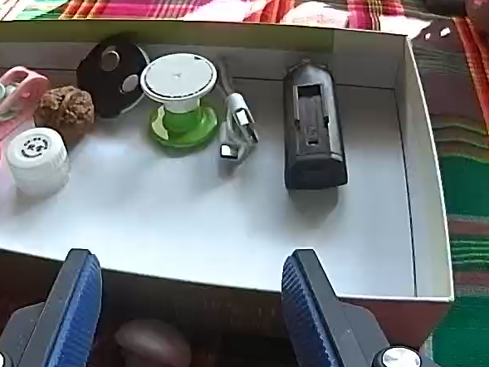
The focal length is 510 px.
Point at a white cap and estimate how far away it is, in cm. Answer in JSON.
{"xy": [39, 158], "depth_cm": 21.4}
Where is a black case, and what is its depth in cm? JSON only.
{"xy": [311, 126], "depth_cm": 21.1}
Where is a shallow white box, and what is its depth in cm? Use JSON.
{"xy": [427, 176], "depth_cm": 17.9}
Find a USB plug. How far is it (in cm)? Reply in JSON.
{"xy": [238, 126], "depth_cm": 22.3}
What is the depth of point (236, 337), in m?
0.167
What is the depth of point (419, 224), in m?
0.184
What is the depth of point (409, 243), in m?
0.186
